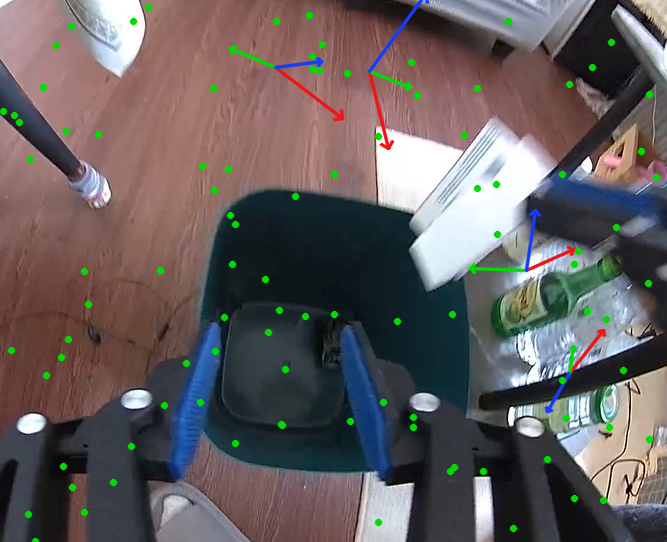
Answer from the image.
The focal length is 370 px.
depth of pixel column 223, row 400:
47.8 cm
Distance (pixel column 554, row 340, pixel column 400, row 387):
48.8 cm
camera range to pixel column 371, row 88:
79.7 cm
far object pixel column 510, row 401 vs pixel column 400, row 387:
Pixel column 510, row 401
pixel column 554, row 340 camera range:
46.4 cm
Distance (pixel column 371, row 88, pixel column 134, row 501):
89.3 cm
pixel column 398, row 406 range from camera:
8.4 cm
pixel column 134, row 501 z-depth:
4.6 cm
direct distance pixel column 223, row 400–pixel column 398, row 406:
45.3 cm
